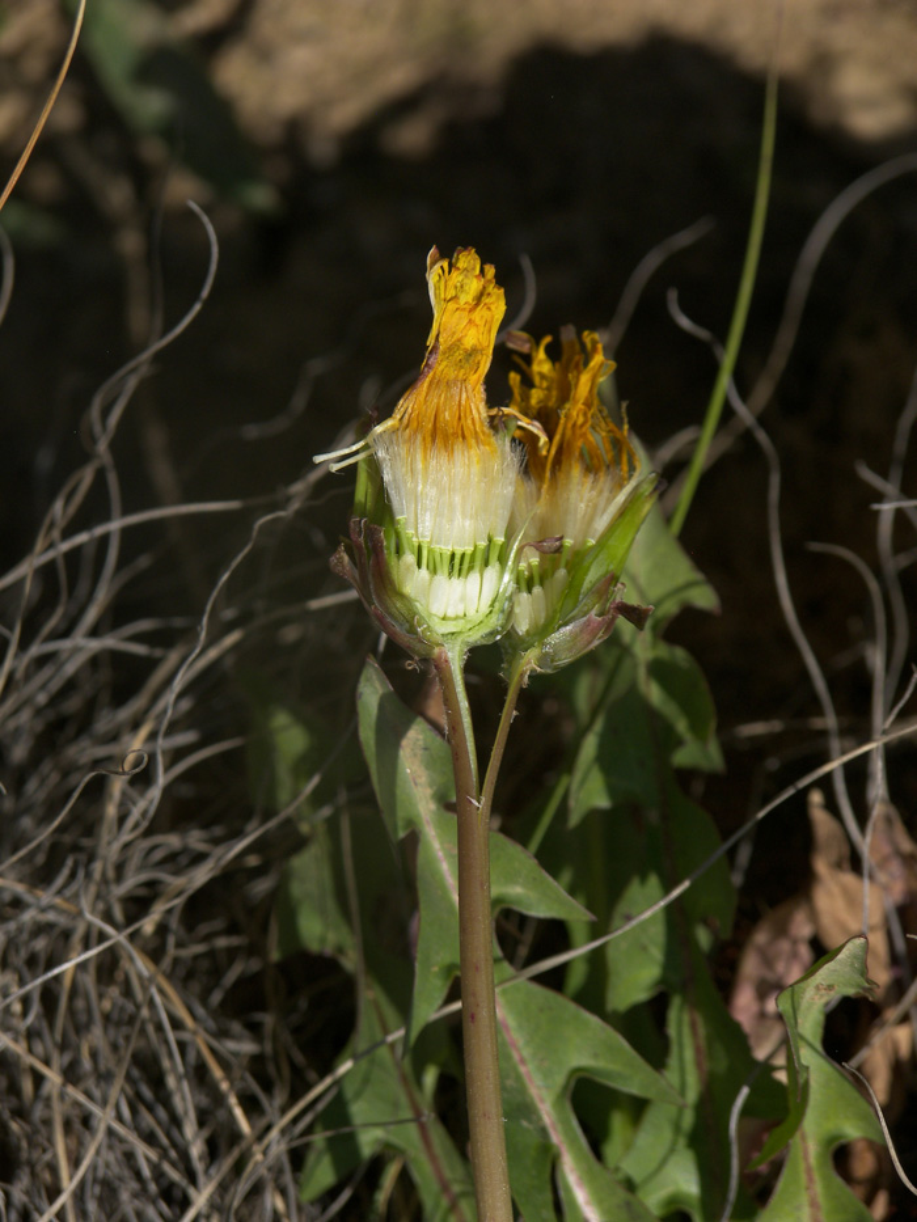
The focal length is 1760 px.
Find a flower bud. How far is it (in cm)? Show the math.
Location: (439, 480)
Edge pixels: (419, 652), (463, 252)
Apparent size = √((463 − 419)² + (652 − 252)²) = 402 px
Actual size ≈ 2.3 cm
Distance from the camera = focal length × actual size / apparent size = 1760 × 2.3 / 402 = 10.1 cm
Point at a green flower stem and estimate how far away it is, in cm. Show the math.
Location: (476, 958)
Edge pixels: (456, 651), (495, 1221)
Apparent size = √((495 − 456)² + (1221 − 651)²) = 571 px
Actual size ≈ 3.2 cm
Distance from the camera = focal length × actual size / apparent size = 1760 × 3.2 / 571 = 9.9 cm
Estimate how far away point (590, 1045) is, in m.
0.114
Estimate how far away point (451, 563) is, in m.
0.101
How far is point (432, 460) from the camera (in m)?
0.101
